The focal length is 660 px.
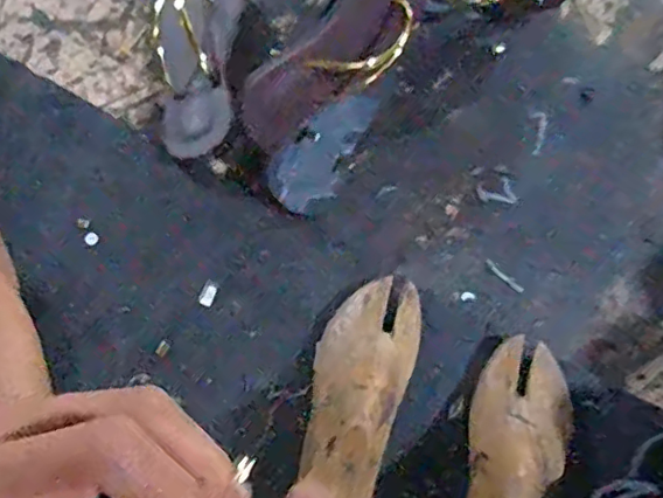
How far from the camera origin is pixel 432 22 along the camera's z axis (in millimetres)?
652

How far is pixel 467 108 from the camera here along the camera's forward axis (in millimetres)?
670

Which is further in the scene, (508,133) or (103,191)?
(508,133)

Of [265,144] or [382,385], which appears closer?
[382,385]

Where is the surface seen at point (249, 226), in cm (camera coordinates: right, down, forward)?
(-7.6, -2.1, 60.8)

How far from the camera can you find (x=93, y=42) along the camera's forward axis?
68.8 cm

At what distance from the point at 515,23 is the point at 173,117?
13.68 inches

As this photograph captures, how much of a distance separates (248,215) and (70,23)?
0.975 feet

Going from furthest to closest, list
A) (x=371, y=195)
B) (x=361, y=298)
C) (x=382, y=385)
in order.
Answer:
(x=371, y=195) > (x=361, y=298) > (x=382, y=385)

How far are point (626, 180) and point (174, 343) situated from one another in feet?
1.522

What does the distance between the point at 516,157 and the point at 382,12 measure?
0.620ft

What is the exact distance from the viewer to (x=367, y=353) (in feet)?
1.725

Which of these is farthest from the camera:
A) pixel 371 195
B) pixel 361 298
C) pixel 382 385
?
pixel 371 195

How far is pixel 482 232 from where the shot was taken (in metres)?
0.644

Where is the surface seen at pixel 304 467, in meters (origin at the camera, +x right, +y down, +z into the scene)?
(-0.020, 0.160, 0.477)

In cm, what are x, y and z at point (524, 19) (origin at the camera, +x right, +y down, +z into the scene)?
(18.8, -22.4, 68.4)

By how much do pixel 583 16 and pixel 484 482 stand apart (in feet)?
1.632

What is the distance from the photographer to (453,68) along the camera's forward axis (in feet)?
2.201

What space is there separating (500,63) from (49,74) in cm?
45.4

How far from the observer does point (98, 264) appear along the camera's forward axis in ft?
1.911

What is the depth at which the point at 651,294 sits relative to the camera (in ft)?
2.087

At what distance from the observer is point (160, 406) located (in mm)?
195

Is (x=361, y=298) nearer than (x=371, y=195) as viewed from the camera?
Yes
